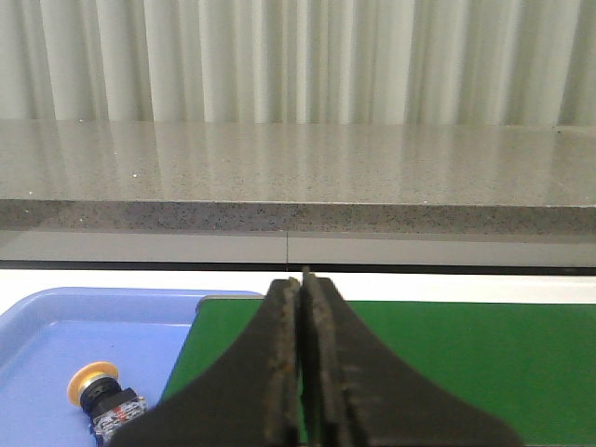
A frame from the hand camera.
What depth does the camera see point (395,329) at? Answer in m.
0.356 metres.

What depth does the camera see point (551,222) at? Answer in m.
0.558 metres.

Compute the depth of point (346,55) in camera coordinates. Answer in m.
1.029 metres.

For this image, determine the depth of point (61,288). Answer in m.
0.480 metres.

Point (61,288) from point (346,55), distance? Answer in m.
0.777 metres.

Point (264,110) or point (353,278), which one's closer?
Point (353,278).

